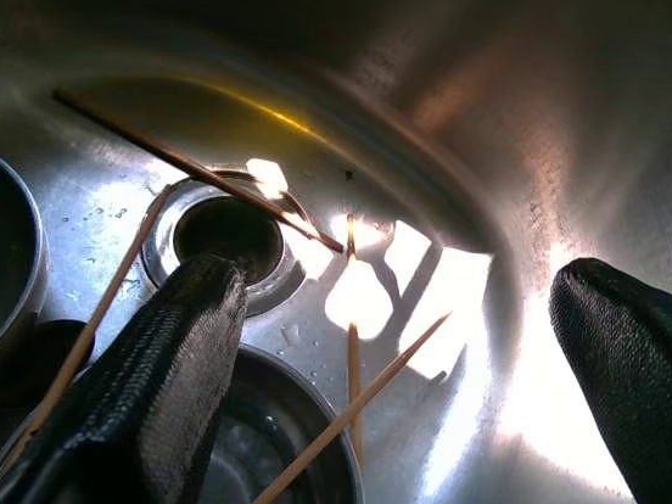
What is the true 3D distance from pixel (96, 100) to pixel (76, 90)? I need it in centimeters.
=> 1.5 cm.
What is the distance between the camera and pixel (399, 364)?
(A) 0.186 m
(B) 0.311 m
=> (B)
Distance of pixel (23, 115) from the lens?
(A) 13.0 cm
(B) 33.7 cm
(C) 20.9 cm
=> (B)
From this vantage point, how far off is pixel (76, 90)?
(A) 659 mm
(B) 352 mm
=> (B)
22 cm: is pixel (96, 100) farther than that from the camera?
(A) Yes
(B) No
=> (A)
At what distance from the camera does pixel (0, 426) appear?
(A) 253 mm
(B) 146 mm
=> (A)
